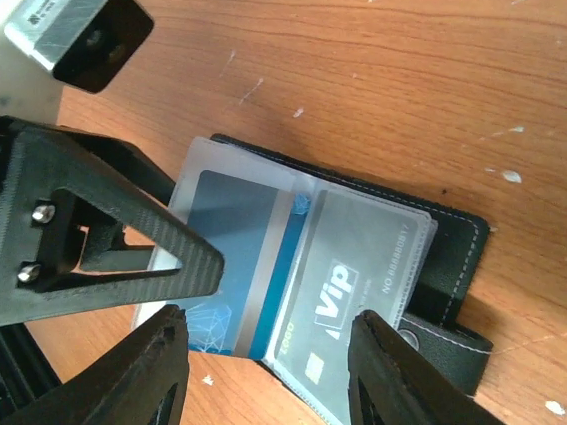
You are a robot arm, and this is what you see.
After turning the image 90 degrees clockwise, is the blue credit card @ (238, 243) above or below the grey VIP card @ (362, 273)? above
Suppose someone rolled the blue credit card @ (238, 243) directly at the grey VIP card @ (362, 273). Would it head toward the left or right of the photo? right
